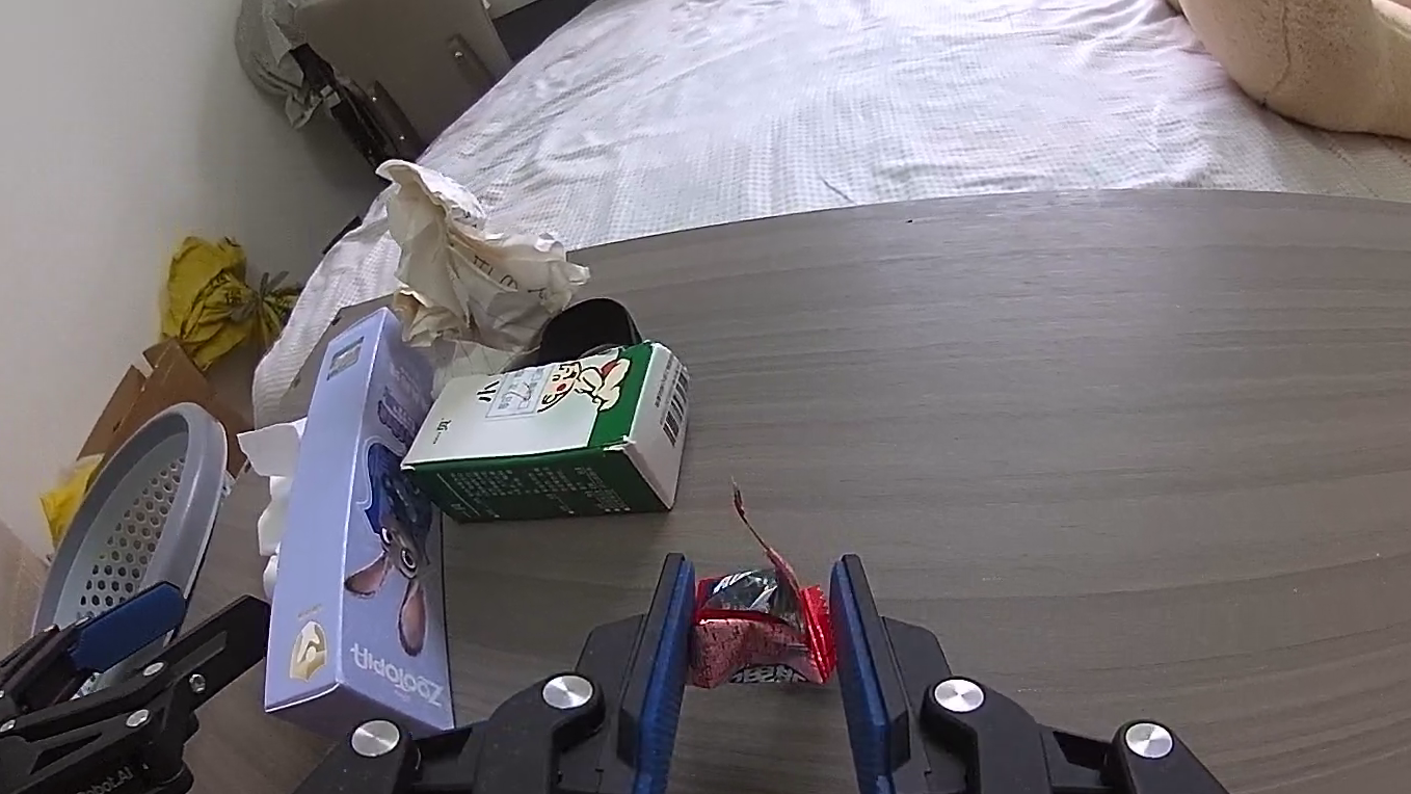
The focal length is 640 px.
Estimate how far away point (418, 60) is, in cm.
104.3
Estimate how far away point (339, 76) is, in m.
1.099
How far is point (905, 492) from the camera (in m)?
0.152
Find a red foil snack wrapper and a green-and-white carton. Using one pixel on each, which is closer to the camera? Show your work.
Red foil snack wrapper: pixel (759, 625), depth: about 10.8 cm
Green-and-white carton: pixel (585, 437), depth: about 15.2 cm
Comparison: 10.8 < 15.2
Closer: red foil snack wrapper
